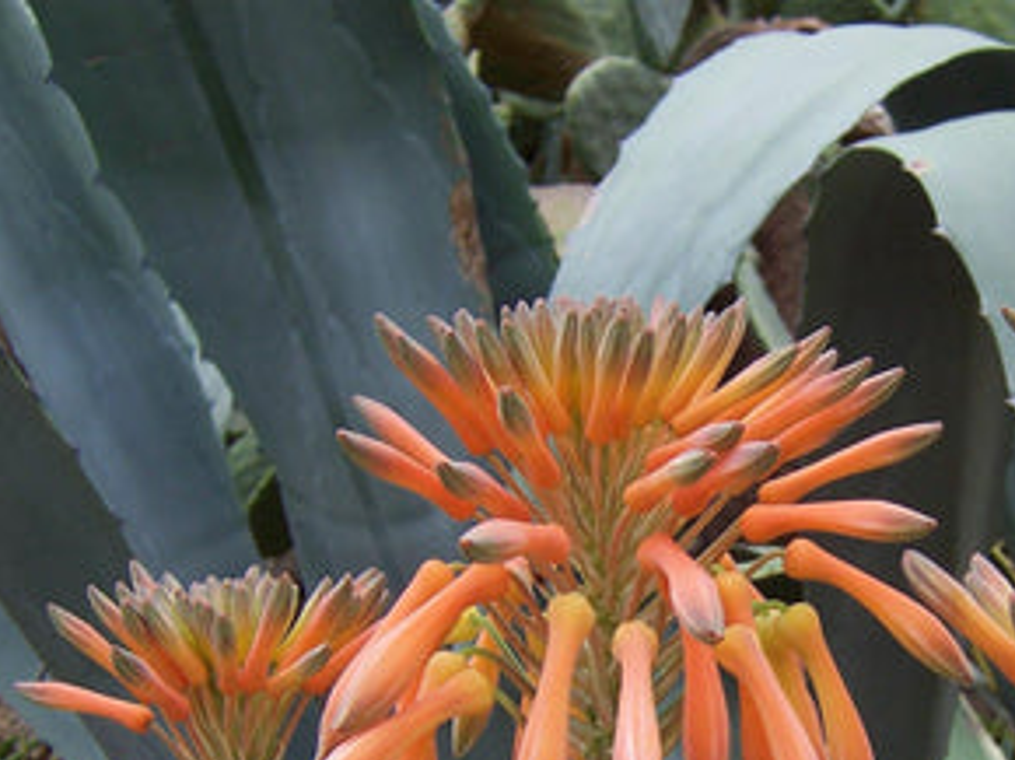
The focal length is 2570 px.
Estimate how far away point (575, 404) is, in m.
0.395
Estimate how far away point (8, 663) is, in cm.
69.2
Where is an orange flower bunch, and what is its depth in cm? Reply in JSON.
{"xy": [617, 576], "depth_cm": 39.9}
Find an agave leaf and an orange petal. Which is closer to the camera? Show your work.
Agave leaf: at (743, 159), depth ≈ 62.1 cm
Orange petal: at (547, 737), depth ≈ 36.9 cm
Depths: 36.9 < 62.1
Closer to the camera: orange petal
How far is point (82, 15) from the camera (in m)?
0.650
